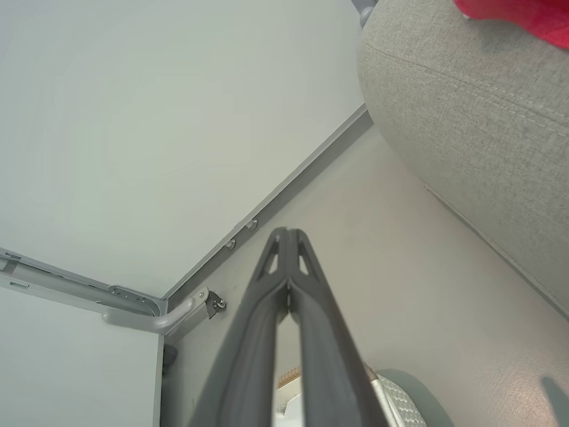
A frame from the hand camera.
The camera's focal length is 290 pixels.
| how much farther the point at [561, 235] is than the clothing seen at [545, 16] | 2.3 cm |
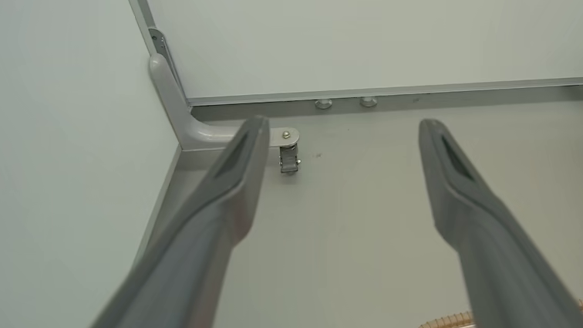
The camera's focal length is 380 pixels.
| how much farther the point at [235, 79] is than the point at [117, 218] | 23.7 cm |
